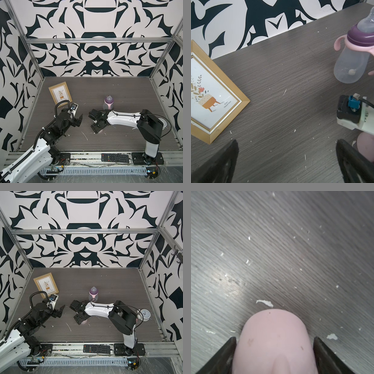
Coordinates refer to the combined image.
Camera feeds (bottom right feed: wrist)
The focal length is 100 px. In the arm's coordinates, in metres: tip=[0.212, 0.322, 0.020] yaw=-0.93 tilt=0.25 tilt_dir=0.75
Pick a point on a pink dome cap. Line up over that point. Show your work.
Pink dome cap: at (275, 324)
Going straight down, the gripper lands at: (277, 335)
Gap right in the image ≈ -0.002 m
Gap up in the image ≈ 0.024 m
Image right, in the arm's axes = (cos(yaw), sin(yaw)) = (cos(-0.93), sin(-0.93)) = (0.598, -0.802)
Image up, in the arm's axes = (-sin(yaw), cos(yaw)) = (0.802, 0.598)
Move = gap right * image right + gap up * image up = -0.002 * (0.598, -0.802) + 0.024 * (0.802, 0.598) = (0.018, 0.016) m
Target = tip + move = (0.212, 0.322) + (0.018, 0.016) = (0.230, 0.338) m
Length of the move = sqrt(0.018^2 + 0.016^2) = 0.024 m
Lined up already (within 0.02 m)? 0.024 >= 0.02, so no
